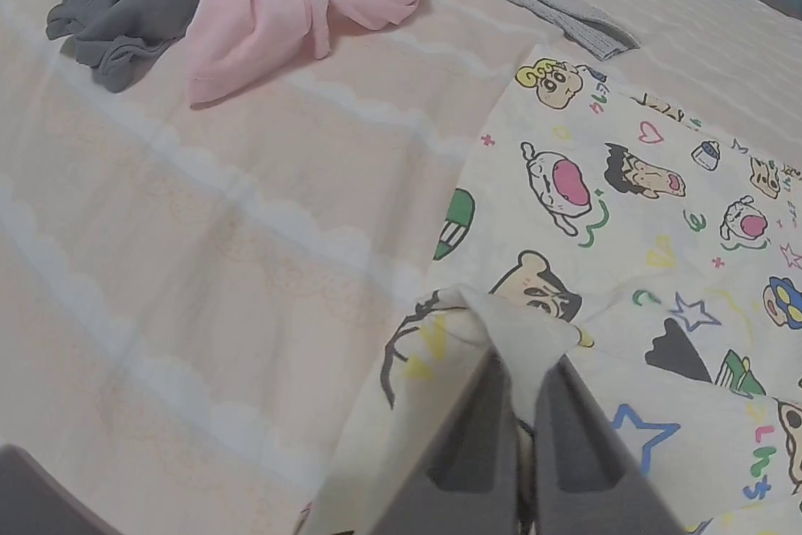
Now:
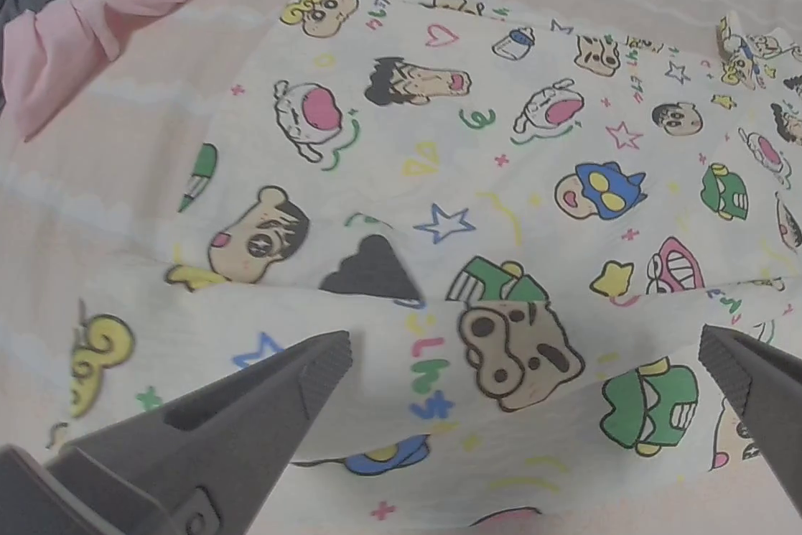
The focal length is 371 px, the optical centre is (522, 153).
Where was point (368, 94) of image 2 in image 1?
[607, 177]
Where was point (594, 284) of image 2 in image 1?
[801, 382]
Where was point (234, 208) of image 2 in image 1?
[495, 267]
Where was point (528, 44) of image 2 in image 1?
[716, 157]
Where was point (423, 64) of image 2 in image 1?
[644, 158]
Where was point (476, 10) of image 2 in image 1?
[677, 116]
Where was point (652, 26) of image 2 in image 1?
[790, 154]
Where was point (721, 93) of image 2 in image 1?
out of view
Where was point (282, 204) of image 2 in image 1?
[543, 272]
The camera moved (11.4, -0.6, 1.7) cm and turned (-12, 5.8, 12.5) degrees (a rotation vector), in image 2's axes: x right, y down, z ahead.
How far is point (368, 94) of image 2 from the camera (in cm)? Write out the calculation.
Match in image 1: (607, 177)
Lens distortion: small
With the camera's turn undone = (607, 177) rotated by (12, -5.8, -12.5) degrees = (564, 85)
Disparity in x = 564 - 368 = 196 px
Pixels from centre = 564 - 522 = 42 px
Depth = (focal length * move right - pixels from centre * move ahead) / disparity = (371 * 11.4 - 42 * 1.7) / 196 = (4229.4 - 71.4) / 196 = 4158 / 196 = 21.2 cm
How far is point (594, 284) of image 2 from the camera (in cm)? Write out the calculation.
Match in image 1: (801, 382)
Lens distortion: too large to triangulate
Depth by eye ~ 15.9 cm
